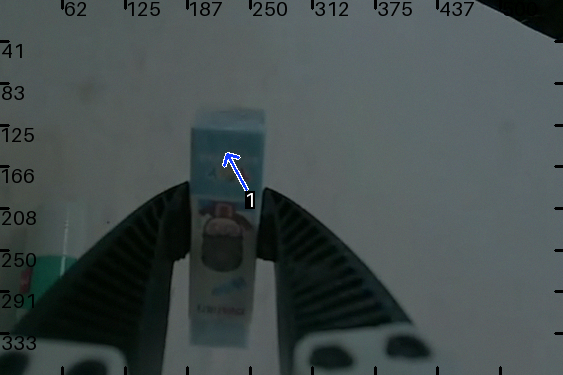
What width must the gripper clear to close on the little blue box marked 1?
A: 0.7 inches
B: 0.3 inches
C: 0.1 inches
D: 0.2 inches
A: 0.7 inches
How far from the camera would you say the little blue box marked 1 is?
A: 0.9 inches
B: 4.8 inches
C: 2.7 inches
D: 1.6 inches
B: 4.8 inches
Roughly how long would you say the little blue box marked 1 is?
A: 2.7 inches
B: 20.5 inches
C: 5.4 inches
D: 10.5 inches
A: 2.7 inches
